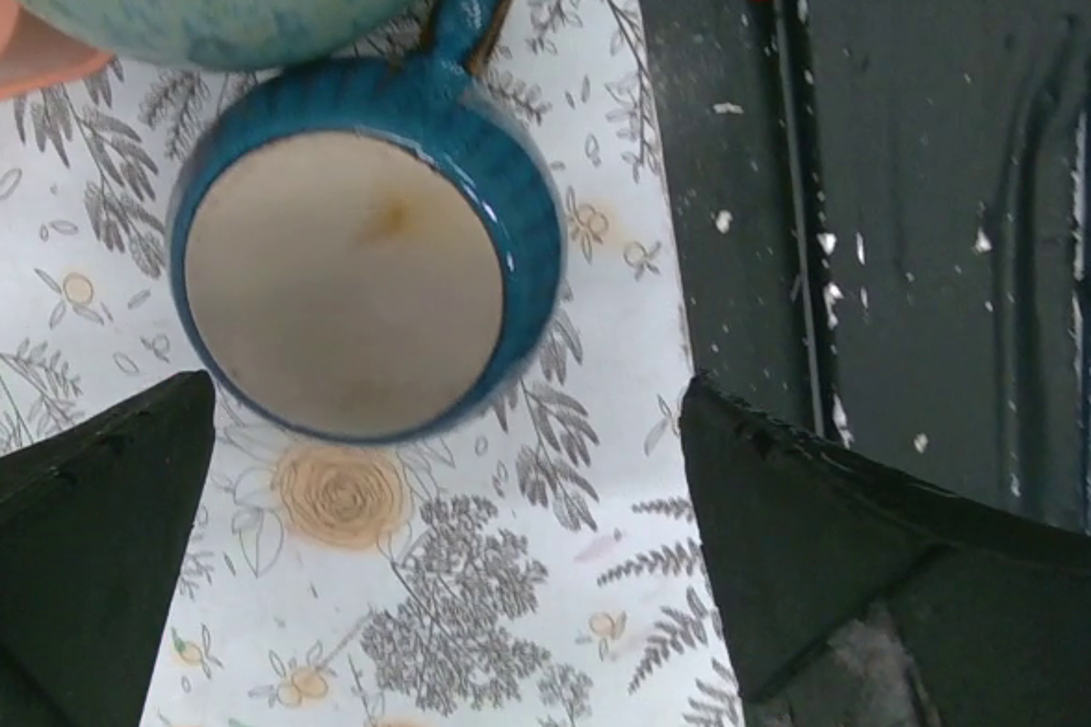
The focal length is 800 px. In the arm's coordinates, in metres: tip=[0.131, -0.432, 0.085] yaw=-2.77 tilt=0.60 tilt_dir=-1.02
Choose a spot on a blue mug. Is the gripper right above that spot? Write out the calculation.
Blue mug: pixel (370, 227)
Where the gripper would land: (446, 376)
Error right in the image ~ -0.014 m
Error up in the image ~ 0.030 m
Image right, in the arm's axes = (cos(yaw), sin(yaw)) = (cos(-2.77), sin(-2.77)) = (-0.932, -0.363)
Image up, in the arm's axes = (-sin(yaw), cos(yaw)) = (0.363, -0.932)
Move = error right * image right + error up * image up = -0.014 * (-0.932, -0.363) + 0.030 * (0.363, -0.932) = (0.024, -0.023) m
Target = tip + move = (0.131, -0.432) + (0.024, -0.023) = (0.155, -0.455) m
Length of the move = sqrt(0.024**2 + (-0.023)**2) = 0.033 m
Lined up (within 0.02 m)? 0.033 >= 0.02, so no
